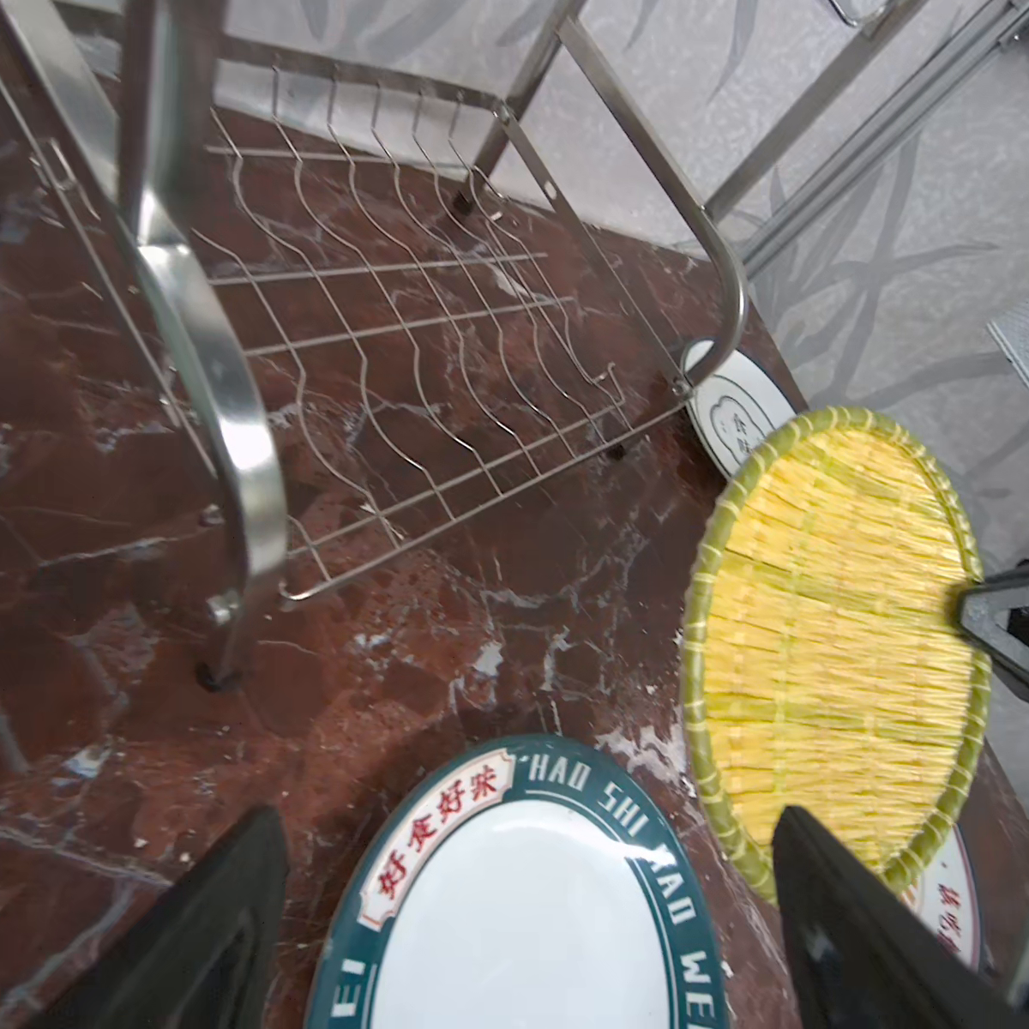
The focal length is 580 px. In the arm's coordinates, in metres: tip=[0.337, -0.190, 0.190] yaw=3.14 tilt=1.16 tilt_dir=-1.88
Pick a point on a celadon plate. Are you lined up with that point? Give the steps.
Celadon plate: at (525, 905)
Spot straight below the gripper: (259, 898)
Offset right in the image ≈ 0.116 m
Offset up in the image ≈ -0.002 m
Image right, in the arm's axes = (cos(yaw), sin(yaw)) = (cos(3.14), sin(3.14)) = (-1.000, 0.002)
Image up, in the arm's axes = (-sin(yaw), cos(yaw)) = (-0.002, -1.000)
Move = offset right · image right + offset up · image up = 0.116 · (-1.000, 0.002) + (-0.002) · (-0.002, -1.000) = (-0.116, 0.002) m
Goal = tip + move = (0.337, -0.190) + (-0.116, 0.002) = (0.221, -0.188) m
Distance to move = √((-0.116)² + 0.002²) = 0.116 m
Lined up (within 0.02 m)? 0.116 ≥ 0.02, so no
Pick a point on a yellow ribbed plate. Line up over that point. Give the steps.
Yellow ribbed plate: at (833, 673)
Spot straight below the gripper: (259, 898)
Offset right in the image ≈ 0.168 m
Offset up in the image ≈ 0.068 m
Image right, in the arm's axes = (cos(yaw), sin(yaw)) = (cos(3.14), sin(3.14)) = (-1.000, 0.002)
Image up, in the arm's axes = (-sin(yaw), cos(yaw)) = (-0.002, -1.000)
Move = offset right · image right + offset up · image up = 0.168 · (-1.000, 0.002) + 0.068 · (-0.002, -1.000) = (-0.168, -0.068) m
Goal = tip + move = (0.337, -0.190) + (-0.168, -0.068) = (0.169, -0.258) m
Distance to move = √((-0.168)² + (-0.068)²) = 0.181 m
Lined up to begin with (within 0.02 m)? 0.181 ≥ 0.02, so no
